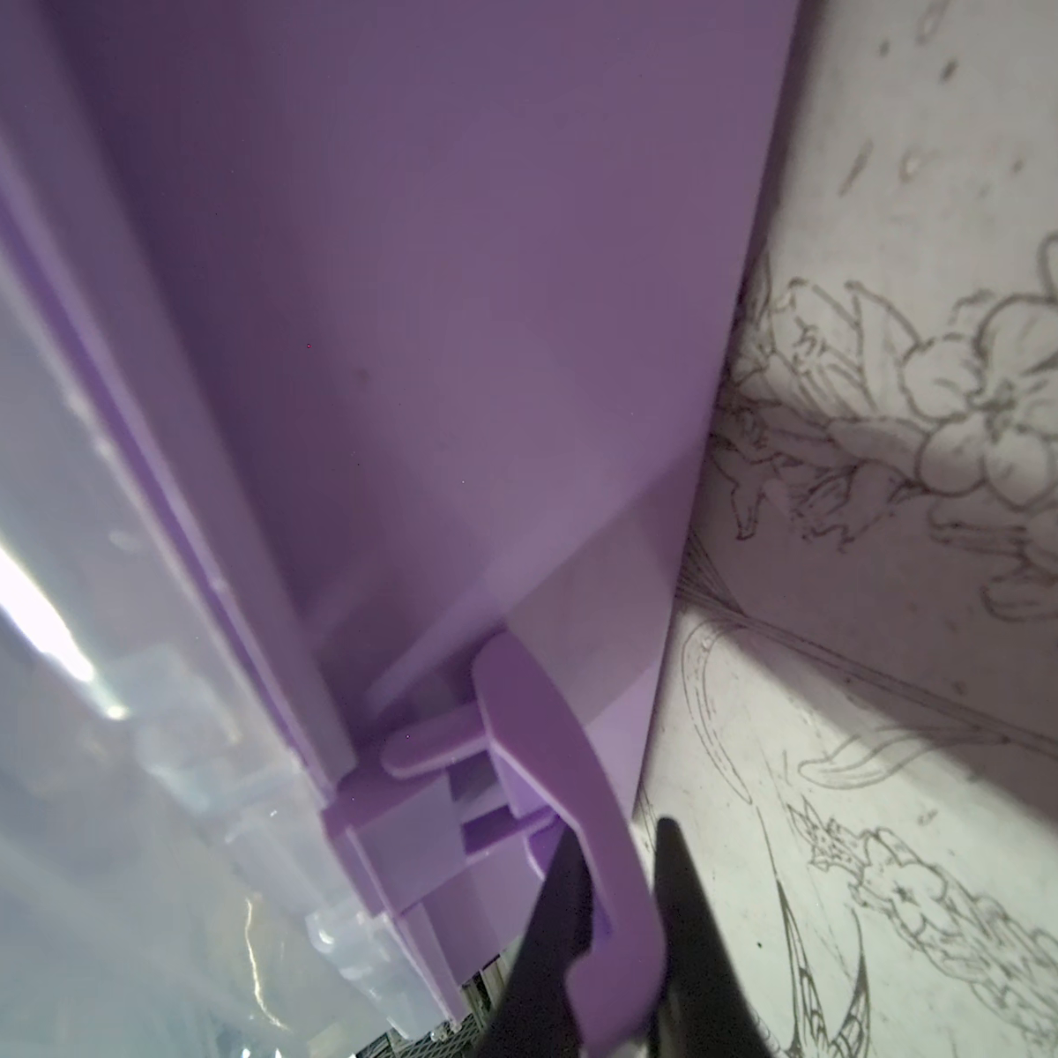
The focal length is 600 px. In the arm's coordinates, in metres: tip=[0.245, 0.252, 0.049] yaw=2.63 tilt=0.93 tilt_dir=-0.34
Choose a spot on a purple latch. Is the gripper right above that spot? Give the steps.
Purple latch: pixel (546, 784)
Going straight down, the gripper lands at: (794, 720)
Gap right in the picture ≈ -0.006 m
Gap up in the picture ≈ 0.019 m (measured parallel to the ground, though from here the point appears below the landing spot)
Picture right, in the arm's axes = (cos(yaw), sin(yaw)) = (cos(2.63), sin(2.63)) = (-0.872, 0.490)
Picture up, in the arm's axes = (-sin(yaw), cos(yaw)) = (-0.490, -0.872)
Move = gap right × picture right + gap up × picture up = -0.006 × (-0.872, 0.490) + 0.019 × (-0.490, -0.872) = (-0.004, -0.020) m
Goal = tip + move = (0.245, 0.252) + (-0.004, -0.020) = (0.241, 0.232) m
Distance to move = √((-0.004)² + (-0.020)²) = 0.02040 m
Lined up (within 0.02 m)? 0.02040 ≥ 0.02, so no
